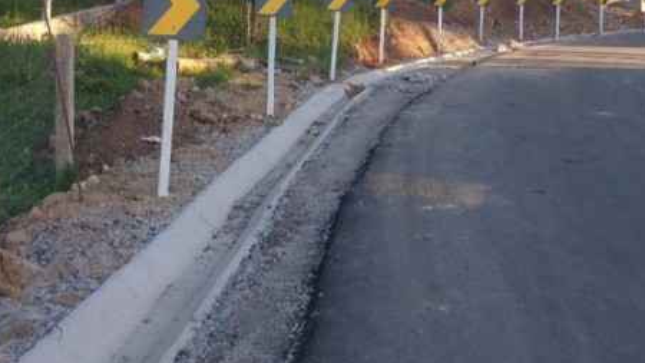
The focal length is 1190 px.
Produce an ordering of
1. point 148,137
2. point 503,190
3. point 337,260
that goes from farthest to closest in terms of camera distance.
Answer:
point 148,137, point 503,190, point 337,260

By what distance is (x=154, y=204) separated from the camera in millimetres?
10231

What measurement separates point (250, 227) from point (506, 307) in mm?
3095

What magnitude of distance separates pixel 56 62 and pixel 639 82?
1336cm

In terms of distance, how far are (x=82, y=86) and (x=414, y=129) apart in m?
4.36

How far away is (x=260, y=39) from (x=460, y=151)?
10.7 m

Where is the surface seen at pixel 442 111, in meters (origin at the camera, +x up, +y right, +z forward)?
(1.02, 1.73, 17.22)

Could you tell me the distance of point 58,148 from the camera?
11190mm

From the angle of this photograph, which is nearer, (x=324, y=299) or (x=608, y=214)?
(x=324, y=299)

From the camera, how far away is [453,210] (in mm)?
10561

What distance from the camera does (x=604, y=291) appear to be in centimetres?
797

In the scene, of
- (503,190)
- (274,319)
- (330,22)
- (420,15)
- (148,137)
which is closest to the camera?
(274,319)

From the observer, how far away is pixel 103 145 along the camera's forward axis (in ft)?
41.5

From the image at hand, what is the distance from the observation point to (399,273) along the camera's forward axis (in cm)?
848

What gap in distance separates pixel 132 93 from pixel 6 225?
6288 millimetres

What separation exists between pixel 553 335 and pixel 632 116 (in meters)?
10.1

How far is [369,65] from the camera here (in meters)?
25.0

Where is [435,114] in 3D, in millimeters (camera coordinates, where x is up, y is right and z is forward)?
(959, 1603, 16929)

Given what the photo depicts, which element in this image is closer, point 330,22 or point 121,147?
point 121,147

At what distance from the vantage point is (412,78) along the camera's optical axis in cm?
2293

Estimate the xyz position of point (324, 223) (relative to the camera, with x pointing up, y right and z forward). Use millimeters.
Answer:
(-355, 20, 10179)

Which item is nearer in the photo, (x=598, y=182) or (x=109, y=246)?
(x=109, y=246)

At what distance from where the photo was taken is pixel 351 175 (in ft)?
40.6
